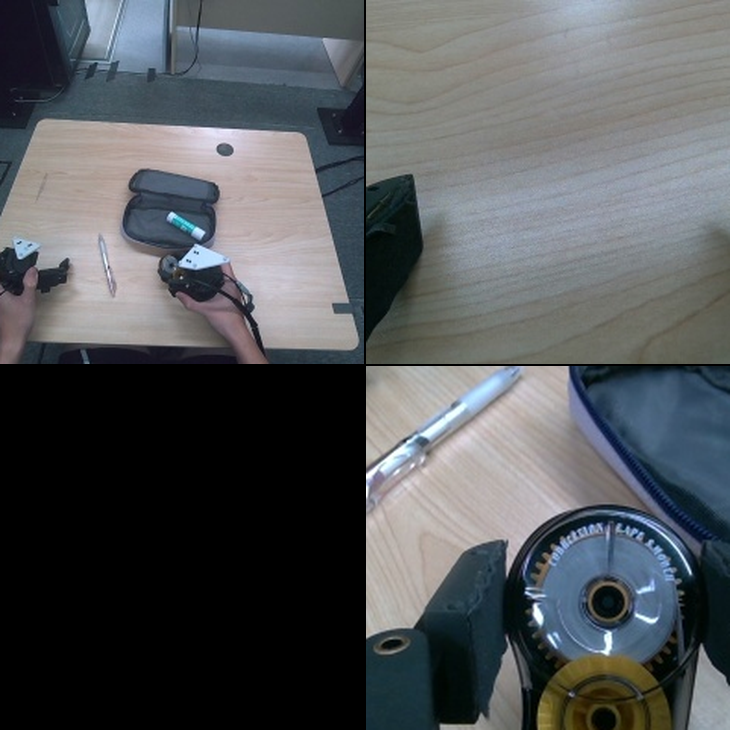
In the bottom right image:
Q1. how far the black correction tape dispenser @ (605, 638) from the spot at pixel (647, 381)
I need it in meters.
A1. Roughly 0.168 meters.

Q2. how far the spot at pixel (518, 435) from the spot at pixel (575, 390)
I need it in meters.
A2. Roughly 0.056 meters.

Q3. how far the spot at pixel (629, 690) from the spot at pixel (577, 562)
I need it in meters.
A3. Roughly 0.029 meters.

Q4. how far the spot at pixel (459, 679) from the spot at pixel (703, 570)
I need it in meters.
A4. Roughly 0.057 meters.

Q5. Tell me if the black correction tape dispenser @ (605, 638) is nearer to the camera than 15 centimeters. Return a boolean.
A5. True

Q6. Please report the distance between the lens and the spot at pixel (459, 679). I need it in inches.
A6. Roughly 2.9 inches.

